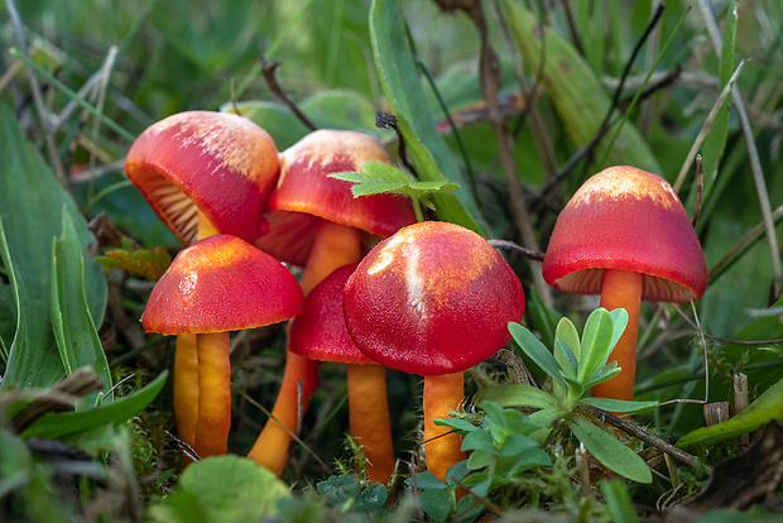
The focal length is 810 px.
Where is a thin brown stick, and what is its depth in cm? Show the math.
Position in the image: (648, 437)
Edges: (585, 406), (711, 471)
Span in the image = sqrt((711 - 585)**2 + (471 - 406)**2) = 142 px
Actual span ~ 2.1 cm
Distance from the camera = focal length * actual span / span in the image = 810 * 2.1 / 142 = 12.0 cm
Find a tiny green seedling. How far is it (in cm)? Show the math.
Position in the image: (576, 387)
Edges: (518, 324), (638, 481)
Span in the image = sqrt((638 - 518)**2 + (481 - 324)**2) = 198 px
Actual span ~ 2.9 cm
Distance from the camera = focal length * actual span / span in the image = 810 * 2.9 / 198 = 11.9 cm
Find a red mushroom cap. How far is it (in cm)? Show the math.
Position in the image: (432, 300)
Edges: (344, 311), (520, 288)
Span in the image = sqrt((520 - 344)**2 + (311 - 288)**2) = 177 px
Actual span ~ 2.6 cm
Distance from the camera = focal length * actual span / span in the image = 810 * 2.6 / 177 = 11.9 cm
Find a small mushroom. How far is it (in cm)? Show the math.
Position in the image: (318, 248)
Edges: (273, 470), (344, 132)
Span in the image = sqrt((344 - 273)**2 + (470 - 132)**2) = 345 px
Actual span ~ 6.2 cm
Distance from the camera = focal length * actual span / span in the image = 810 * 6.2 / 345 = 14.6 cm
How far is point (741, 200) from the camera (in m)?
0.189
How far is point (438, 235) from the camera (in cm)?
12.2
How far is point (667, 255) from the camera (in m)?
0.122
